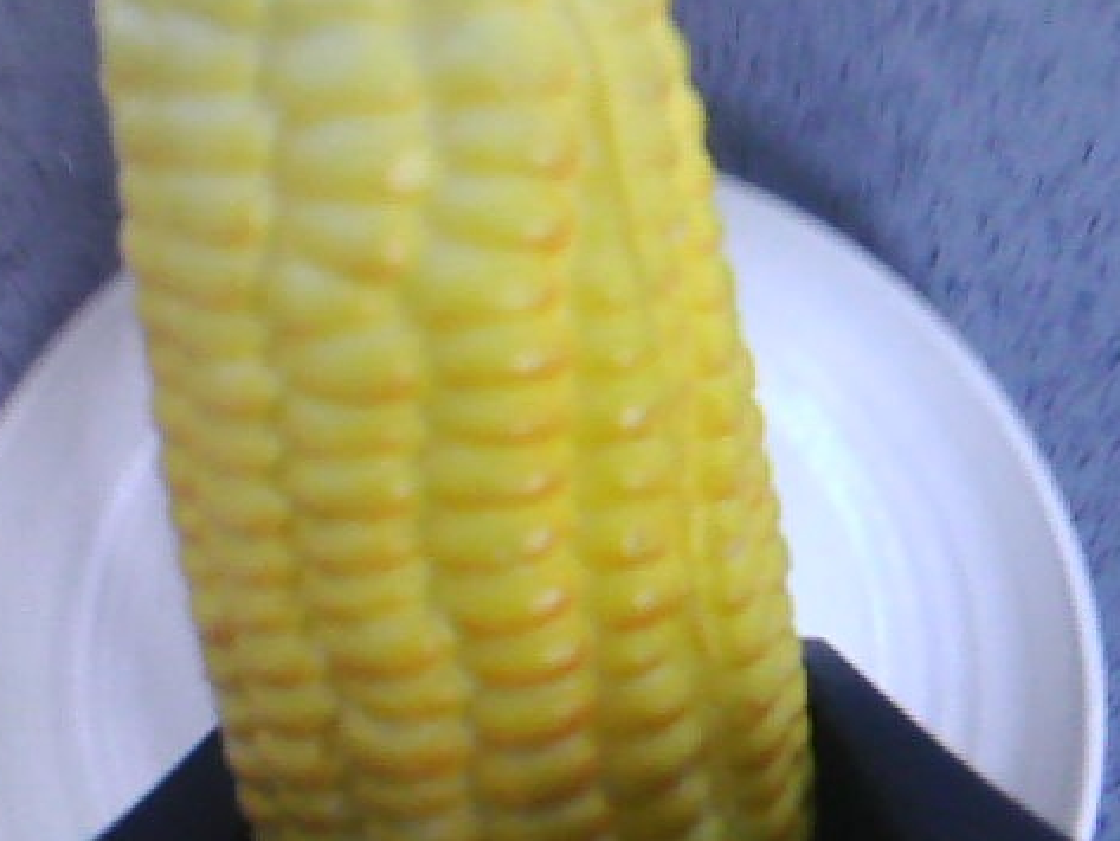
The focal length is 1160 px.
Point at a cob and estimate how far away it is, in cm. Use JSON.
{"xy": [462, 456], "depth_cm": 7.6}
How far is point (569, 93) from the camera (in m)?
0.074
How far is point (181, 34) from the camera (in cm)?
7.3
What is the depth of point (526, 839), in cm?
8.2
